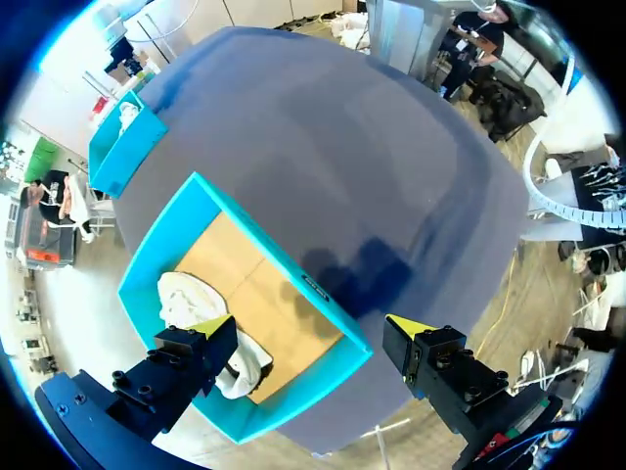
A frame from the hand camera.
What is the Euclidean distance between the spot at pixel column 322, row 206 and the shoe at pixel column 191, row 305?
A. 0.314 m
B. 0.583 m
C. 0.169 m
A
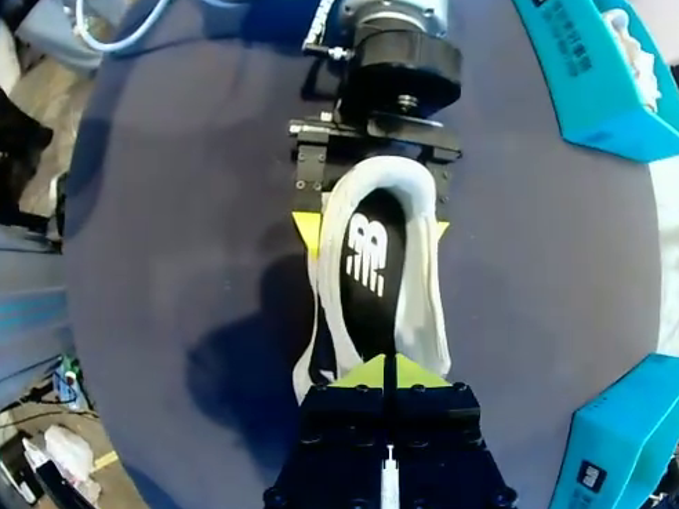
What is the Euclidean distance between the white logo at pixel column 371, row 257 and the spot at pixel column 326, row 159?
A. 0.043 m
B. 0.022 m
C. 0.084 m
C
